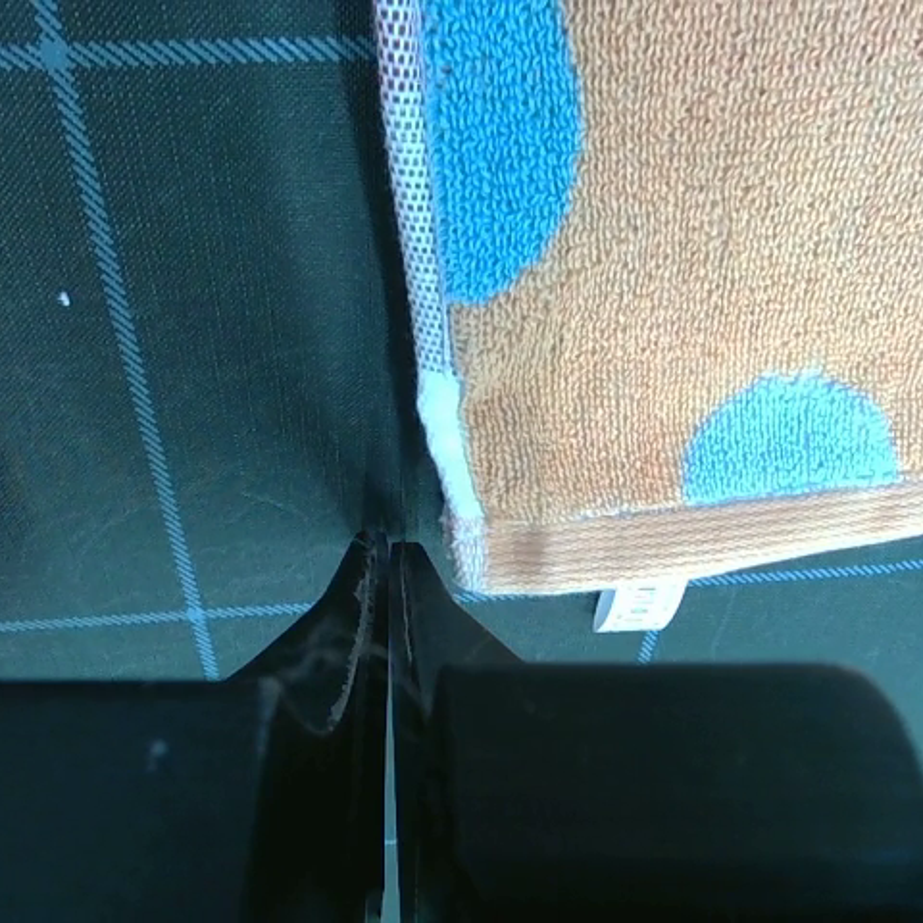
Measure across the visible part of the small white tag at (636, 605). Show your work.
Actual size ≈ 2.0 cm
Endpoints: (596, 607), (680, 604)
Apparent size = √((680 - 596)² + (607 - 604)²) = 84 px
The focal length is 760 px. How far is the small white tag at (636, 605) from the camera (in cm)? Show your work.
Distance = focal length × actual size / apparent size = 760 × 2.0 / 84 = 18.1 cm
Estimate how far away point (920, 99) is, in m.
0.105
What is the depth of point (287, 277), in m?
0.119
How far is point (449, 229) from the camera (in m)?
0.112
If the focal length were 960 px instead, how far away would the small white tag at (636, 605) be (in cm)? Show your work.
Distance = focal length × actual size / apparent size = 960 × 2.0 / 84 = 22.9 cm
